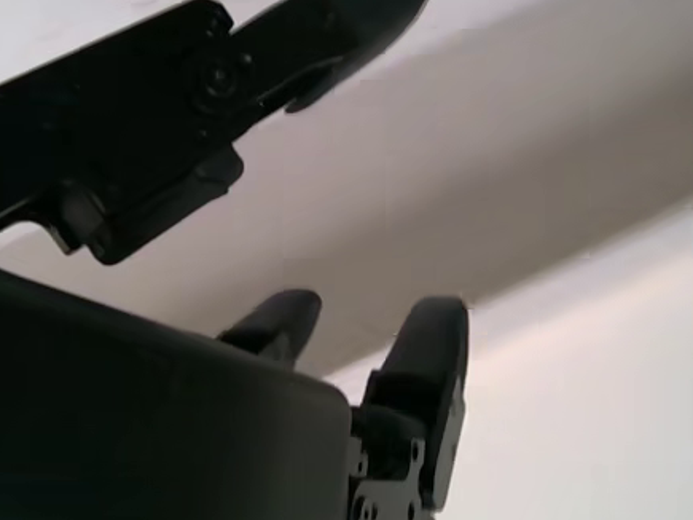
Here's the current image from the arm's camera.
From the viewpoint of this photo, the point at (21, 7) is 0.334 m away.
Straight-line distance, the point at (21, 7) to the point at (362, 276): 0.437 m.
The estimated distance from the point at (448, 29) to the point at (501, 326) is 0.299 m.
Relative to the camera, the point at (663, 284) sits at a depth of 0.660 m.
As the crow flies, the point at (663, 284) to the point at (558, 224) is 0.142 m.
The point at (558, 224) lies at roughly 0.763 m from the camera.
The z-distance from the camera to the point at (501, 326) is 0.644 m.
